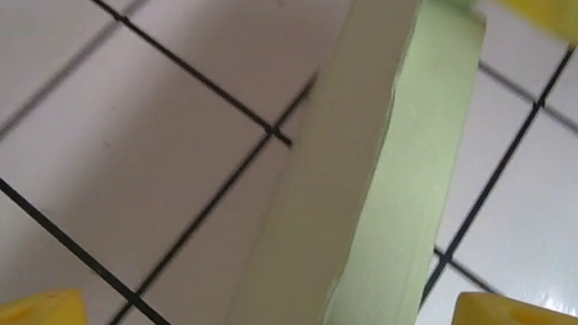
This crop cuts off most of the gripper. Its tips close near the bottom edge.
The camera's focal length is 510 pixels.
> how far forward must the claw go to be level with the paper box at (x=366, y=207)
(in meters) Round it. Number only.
0.04
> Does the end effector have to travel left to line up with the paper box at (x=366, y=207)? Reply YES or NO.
NO
